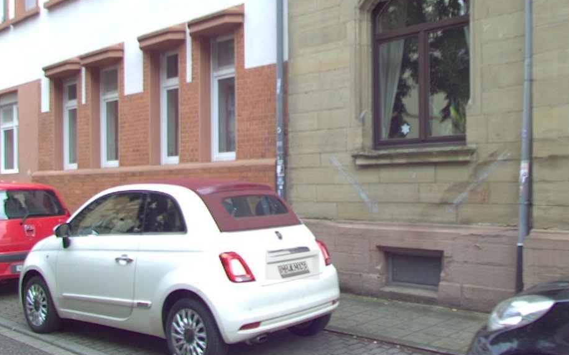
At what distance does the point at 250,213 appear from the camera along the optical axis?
5146 millimetres

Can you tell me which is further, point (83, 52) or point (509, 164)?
point (83, 52)

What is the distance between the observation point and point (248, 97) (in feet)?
29.8

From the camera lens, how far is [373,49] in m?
7.87

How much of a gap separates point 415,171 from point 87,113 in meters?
7.68

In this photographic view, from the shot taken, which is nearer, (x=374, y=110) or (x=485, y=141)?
(x=485, y=141)

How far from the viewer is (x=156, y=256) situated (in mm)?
5088

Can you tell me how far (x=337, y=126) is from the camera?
7.92 metres

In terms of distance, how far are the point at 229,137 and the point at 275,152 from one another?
1.81 meters

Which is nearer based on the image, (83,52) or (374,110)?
(374,110)

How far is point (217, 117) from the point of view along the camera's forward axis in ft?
32.9

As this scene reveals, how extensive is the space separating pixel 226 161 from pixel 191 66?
1.74 meters

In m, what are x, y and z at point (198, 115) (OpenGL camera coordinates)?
(-1.37, 0.96, -9.92)

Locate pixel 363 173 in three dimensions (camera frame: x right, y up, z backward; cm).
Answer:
(98, 5, -762)

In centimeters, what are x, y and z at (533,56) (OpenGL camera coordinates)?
(238, 113, -595)

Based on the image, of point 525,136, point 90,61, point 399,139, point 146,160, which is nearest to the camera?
point 525,136

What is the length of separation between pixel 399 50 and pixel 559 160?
9.53 ft

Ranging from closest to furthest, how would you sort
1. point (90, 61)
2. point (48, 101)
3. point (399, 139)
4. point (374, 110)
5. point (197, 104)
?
point (374, 110), point (399, 139), point (197, 104), point (90, 61), point (48, 101)

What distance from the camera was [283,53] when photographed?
857 cm

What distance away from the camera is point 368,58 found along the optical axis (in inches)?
305

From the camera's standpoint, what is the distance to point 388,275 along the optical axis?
7.40m

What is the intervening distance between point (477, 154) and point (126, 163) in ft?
22.7

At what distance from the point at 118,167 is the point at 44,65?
3861 millimetres
